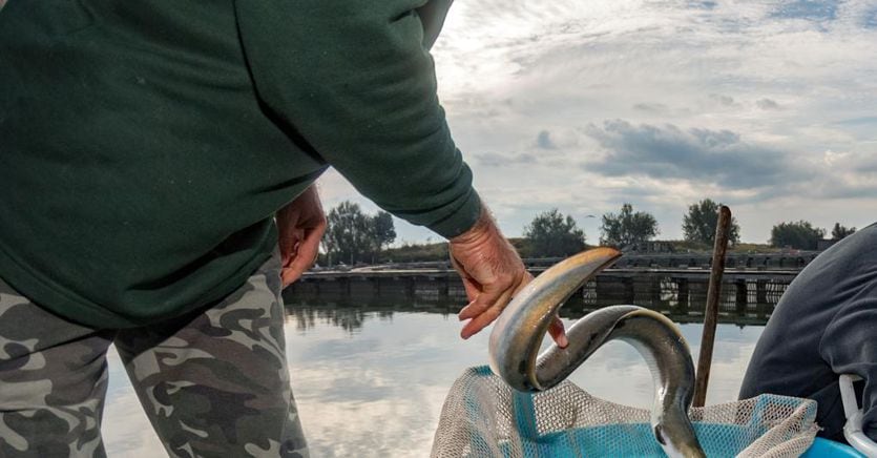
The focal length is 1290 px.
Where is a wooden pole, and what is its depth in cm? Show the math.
Position in the image: (711, 306)
Edges: (698, 407), (726, 207)
Apparent size = √((726 − 698)² + (407 − 207)²) = 202 px
Real size ≈ 74.9 cm
Distance from the camera = focal length × real size ÷ apparent size = 1290 × 74.9 ÷ 202 = 478.3 cm
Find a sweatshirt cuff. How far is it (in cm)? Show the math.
Position in the image: (459, 217)
Edges: (439, 234), (480, 200)
Apparent size = √((480 − 439)² + (234 − 200)²) = 53 px
Real size ≈ 8.4 cm
Distance from the camera = focal length × real size ÷ apparent size = 1290 × 8.4 ÷ 53 = 204.5 cm
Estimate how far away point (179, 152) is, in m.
1.98
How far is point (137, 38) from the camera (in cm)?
197.3
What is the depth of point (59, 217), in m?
2.01
